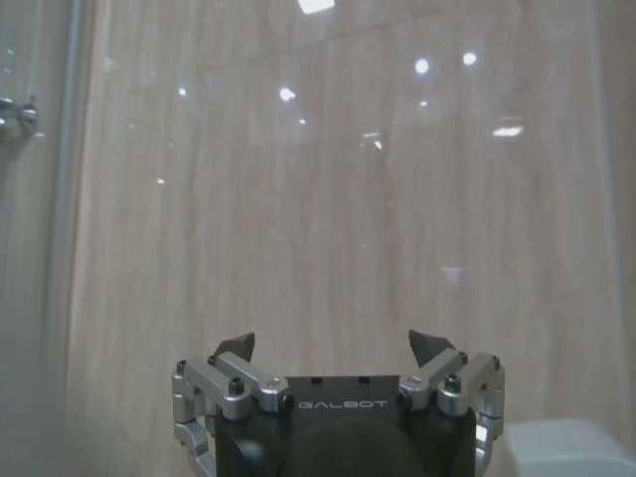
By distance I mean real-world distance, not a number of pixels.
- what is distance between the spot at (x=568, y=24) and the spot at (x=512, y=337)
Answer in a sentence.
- From the spot at (x=568, y=24) to the spot at (x=512, y=337) it is 24.9 centimeters.
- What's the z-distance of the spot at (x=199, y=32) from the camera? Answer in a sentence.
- From the viewpoint of this photo, the spot at (x=199, y=32) is 51.4 centimeters away.
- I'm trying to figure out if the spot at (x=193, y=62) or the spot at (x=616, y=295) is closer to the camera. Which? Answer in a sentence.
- Of the spot at (x=193, y=62) and the spot at (x=616, y=295), the lower depth value goes to the spot at (x=616, y=295).
